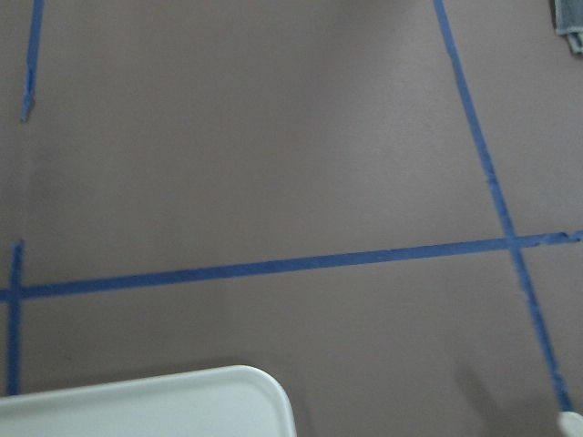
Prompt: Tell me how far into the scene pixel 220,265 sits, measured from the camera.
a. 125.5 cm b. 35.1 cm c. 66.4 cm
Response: b

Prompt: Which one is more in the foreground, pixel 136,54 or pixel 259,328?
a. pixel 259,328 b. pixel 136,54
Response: a

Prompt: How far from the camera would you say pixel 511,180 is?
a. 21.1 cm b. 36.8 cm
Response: b

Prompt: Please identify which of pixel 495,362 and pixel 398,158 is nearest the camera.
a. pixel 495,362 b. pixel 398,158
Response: a

